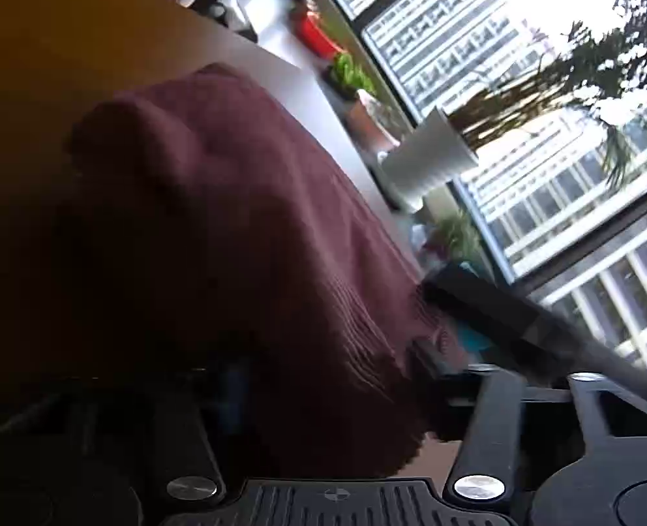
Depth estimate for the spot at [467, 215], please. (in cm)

204.5 centimetres

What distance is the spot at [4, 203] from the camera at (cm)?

15.3 centimetres

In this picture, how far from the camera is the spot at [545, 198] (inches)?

77.0 inches

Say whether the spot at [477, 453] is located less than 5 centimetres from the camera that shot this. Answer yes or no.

no

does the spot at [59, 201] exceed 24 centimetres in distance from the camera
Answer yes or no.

no

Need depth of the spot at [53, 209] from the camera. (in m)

0.171 metres

